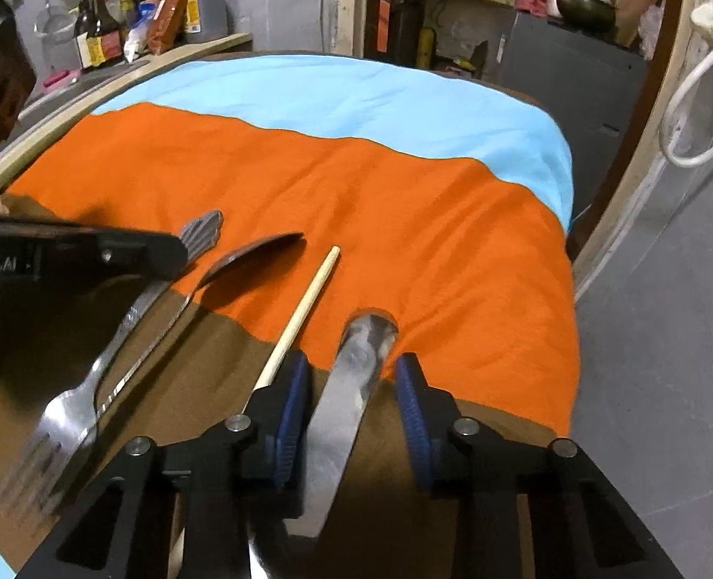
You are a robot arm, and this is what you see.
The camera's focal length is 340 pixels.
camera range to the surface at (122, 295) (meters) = 0.13
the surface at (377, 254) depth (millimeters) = 158
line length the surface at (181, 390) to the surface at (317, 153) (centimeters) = 17
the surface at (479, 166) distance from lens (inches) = 8
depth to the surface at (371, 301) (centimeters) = 14
